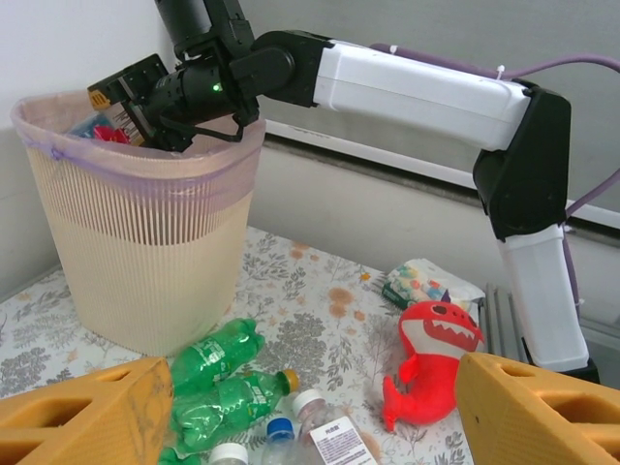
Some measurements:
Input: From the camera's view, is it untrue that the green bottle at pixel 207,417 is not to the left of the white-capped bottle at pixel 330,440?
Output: Yes.
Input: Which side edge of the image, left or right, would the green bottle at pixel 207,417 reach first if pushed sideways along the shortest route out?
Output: Left.
